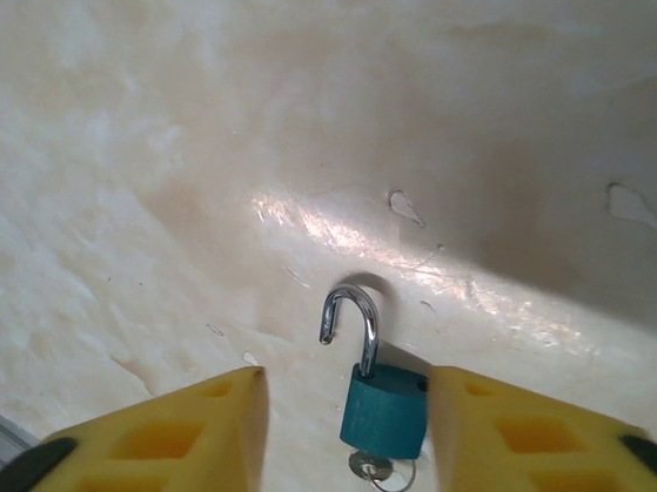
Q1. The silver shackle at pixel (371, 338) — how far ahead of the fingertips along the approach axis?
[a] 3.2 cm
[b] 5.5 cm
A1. [a]

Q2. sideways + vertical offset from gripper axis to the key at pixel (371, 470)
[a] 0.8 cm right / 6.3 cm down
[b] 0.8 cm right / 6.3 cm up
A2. [a]

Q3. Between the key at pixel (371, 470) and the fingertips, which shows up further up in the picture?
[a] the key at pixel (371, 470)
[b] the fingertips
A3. [b]

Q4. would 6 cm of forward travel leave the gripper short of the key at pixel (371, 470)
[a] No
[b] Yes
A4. [a]

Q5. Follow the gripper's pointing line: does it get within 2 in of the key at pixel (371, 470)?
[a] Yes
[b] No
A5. [b]

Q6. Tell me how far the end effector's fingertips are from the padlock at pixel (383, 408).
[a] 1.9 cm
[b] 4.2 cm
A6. [b]

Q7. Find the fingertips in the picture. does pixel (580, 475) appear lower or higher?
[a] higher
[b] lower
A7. [b]

